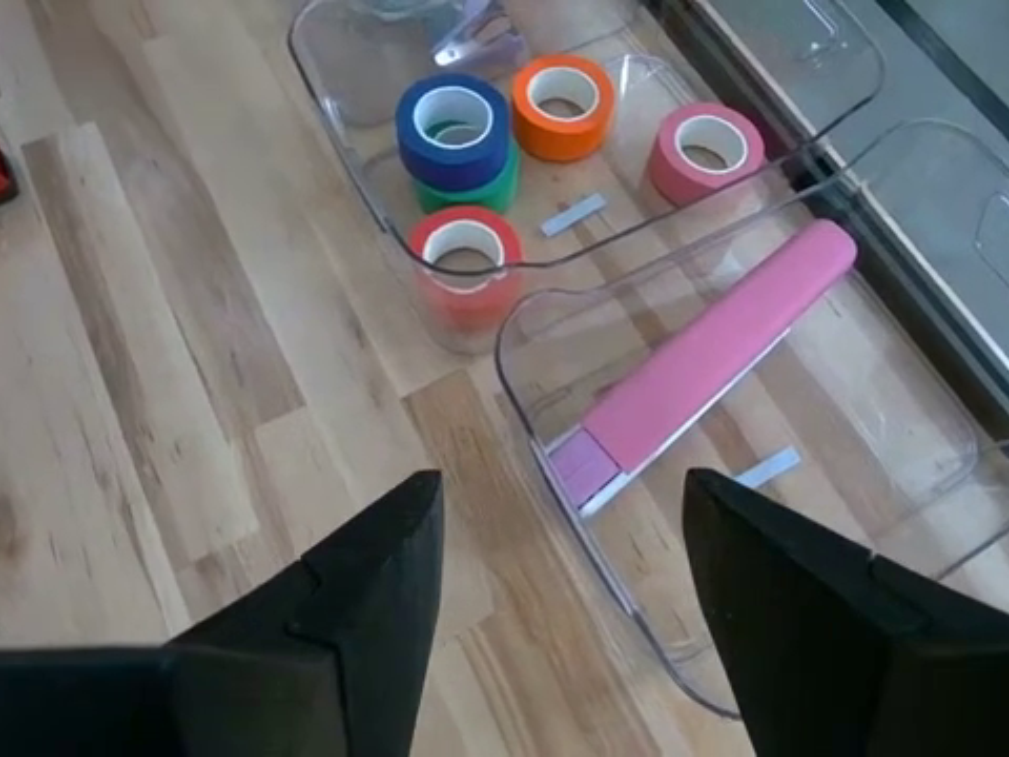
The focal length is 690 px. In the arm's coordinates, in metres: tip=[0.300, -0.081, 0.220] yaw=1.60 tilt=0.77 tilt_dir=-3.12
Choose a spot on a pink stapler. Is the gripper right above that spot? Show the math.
Pink stapler: at (696, 366)
Going straight down, the gripper lands at: (522, 618)
Error right in the picture: about 0.074 m
Error up in the picture: about 0.099 m
Picture right, in the arm's axes = (cos(yaw), sin(yaw)) = (cos(1.60), sin(1.60)) = (-0.029, 1.000)
Picture up, in the arm's axes = (-sin(yaw), cos(yaw)) = (-1.000, -0.029)
Move = error right * picture right + error up * picture up = 0.074 * (-0.029, 1.000) + 0.099 * (-1.000, -0.029) = (-0.101, 0.071) m
Target = tip + move = (0.300, -0.081) + (-0.101, 0.071) = (0.199, -0.010) m
Length of the move = sqrt((-0.101)^2 + 0.071^2) = 0.123 m
Lined up (within 0.02 m)? 0.123 >= 0.02, so no
